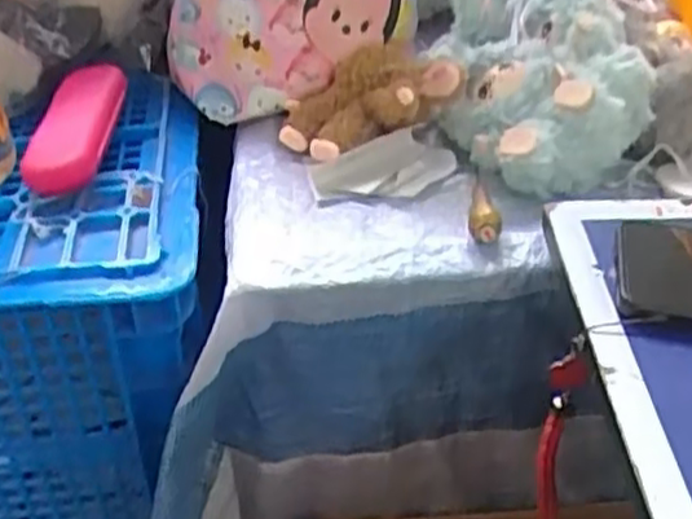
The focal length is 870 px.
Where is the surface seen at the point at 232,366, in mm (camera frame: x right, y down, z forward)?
(-74, 70, 576)

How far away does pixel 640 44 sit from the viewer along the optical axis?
0.629 meters

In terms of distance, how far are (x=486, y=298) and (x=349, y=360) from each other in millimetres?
98

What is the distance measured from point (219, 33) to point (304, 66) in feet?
0.217

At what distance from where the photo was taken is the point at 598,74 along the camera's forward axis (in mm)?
597

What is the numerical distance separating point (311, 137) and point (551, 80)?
0.176 metres

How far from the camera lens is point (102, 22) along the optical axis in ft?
2.334

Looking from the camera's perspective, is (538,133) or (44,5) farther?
(44,5)

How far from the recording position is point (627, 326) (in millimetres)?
458

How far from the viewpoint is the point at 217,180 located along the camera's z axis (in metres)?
0.643

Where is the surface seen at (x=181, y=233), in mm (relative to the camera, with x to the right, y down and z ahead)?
(-109, -17, 583)

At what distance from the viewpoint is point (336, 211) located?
58.2cm

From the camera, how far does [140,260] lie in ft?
1.798

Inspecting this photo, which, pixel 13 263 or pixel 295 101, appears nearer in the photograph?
pixel 13 263

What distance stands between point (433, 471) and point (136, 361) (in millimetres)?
231

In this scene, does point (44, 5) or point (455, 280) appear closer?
point (455, 280)

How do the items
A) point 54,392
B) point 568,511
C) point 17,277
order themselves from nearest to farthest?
point 17,277
point 54,392
point 568,511

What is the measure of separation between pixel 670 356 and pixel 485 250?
0.147 metres

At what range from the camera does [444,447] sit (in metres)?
0.630

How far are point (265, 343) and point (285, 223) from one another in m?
0.080

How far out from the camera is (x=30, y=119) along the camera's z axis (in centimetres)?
68.8

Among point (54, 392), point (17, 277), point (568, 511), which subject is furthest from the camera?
point (568, 511)

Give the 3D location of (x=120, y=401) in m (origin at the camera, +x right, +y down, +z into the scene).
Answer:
(-0.150, 0.095, 0.591)
